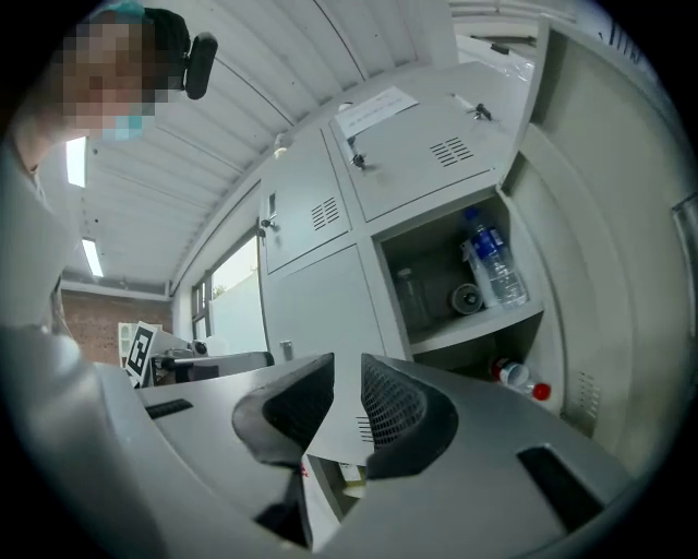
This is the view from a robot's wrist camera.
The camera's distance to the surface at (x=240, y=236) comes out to 1929 mm.
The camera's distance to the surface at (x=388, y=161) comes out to 300 mm.
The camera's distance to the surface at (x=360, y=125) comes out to 351 mm.
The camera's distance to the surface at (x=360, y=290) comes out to 289 mm.
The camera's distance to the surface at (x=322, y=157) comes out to 393 mm.
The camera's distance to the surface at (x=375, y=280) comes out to 279 mm.
